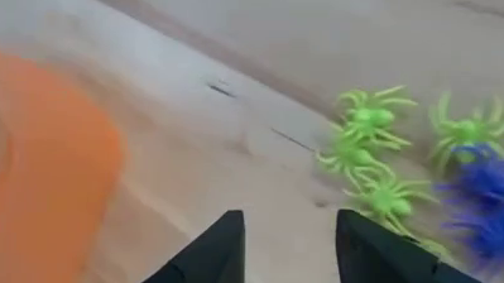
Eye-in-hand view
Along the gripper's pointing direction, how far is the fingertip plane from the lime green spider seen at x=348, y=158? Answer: It's 6.2 centimeters.
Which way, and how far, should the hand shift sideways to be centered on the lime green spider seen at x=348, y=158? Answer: For the lime green spider seen at x=348, y=158: 2.7 centimeters right.
